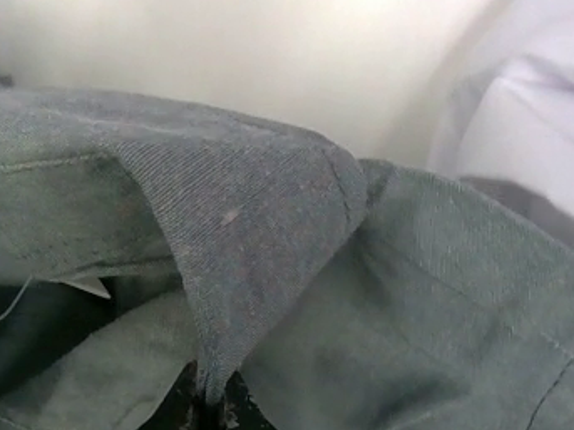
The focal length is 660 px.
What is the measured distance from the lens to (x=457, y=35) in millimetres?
268

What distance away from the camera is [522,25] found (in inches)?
9.01

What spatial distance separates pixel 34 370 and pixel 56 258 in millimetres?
74

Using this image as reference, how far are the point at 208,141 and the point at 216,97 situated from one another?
0.161 m

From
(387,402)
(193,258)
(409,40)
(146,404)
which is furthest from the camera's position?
(409,40)

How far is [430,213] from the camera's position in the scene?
20.0cm

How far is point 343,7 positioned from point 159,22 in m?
0.076

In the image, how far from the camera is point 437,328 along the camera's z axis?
20.7cm

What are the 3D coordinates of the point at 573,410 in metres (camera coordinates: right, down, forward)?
(0.088, 0.061, 0.204)

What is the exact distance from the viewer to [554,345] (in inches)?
8.05

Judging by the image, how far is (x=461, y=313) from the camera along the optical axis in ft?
0.673

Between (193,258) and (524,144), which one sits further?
(524,144)

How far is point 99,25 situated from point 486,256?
0.614 feet

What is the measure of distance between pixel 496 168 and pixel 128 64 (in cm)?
16.1

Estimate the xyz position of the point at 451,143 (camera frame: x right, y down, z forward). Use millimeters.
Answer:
(58, -25, 242)

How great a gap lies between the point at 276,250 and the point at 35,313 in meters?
0.116

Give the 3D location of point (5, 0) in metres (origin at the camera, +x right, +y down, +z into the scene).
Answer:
(-0.124, -0.094, 0.288)

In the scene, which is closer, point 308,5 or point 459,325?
point 459,325

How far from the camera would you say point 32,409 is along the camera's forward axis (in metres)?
0.207

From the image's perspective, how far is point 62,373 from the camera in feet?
0.675

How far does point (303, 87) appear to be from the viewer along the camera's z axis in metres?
0.272

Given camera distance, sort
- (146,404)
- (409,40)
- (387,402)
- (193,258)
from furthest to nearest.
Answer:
(409,40), (387,402), (146,404), (193,258)
